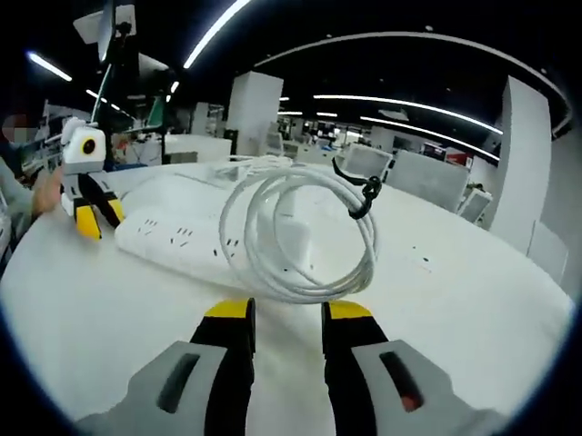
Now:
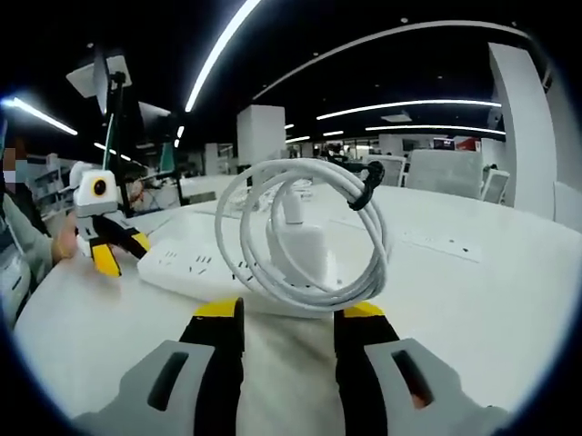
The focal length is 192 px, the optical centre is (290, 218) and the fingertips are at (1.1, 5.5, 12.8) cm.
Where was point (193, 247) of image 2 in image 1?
[174, 216]
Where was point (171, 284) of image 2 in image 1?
[151, 254]
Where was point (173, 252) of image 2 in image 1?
[153, 220]
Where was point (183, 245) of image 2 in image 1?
[163, 213]
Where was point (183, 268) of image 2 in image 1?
[164, 239]
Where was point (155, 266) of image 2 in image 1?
[134, 234]
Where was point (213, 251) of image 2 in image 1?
[195, 224]
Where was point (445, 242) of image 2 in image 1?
[408, 247]
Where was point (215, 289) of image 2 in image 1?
[197, 263]
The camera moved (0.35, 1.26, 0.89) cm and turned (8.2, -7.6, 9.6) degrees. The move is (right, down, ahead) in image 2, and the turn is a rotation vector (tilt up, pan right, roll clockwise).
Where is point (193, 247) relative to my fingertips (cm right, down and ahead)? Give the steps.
Same point in image 1: (174, 216)
Lens distortion: too large to triangulate
Estimated depth ≈ 18.7 cm
Right of the camera ≈ -10.4 cm
Down from the camera ≈ 3.1 cm
From the fingertips = (right, down, depth) - fingertips = (-10.4, 3.1, 18.7) - (1.1, 5.5, 12.8) = (-11.5, -2.4, 5.9) cm
Between the fingers? no
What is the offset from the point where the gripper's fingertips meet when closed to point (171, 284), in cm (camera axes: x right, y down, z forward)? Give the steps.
Same point in image 1: (151, 254)
Lens distortion: too large to triangulate
Estimated depth ≈ 14.8 cm
Right of the camera ≈ -11.2 cm
Down from the camera ≈ 6.2 cm
From the fingertips = (right, down, depth) - fingertips = (-11.2, 6.2, 14.8) - (1.1, 5.5, 12.8) = (-12.3, 0.7, 2.0) cm
Between the fingers? no
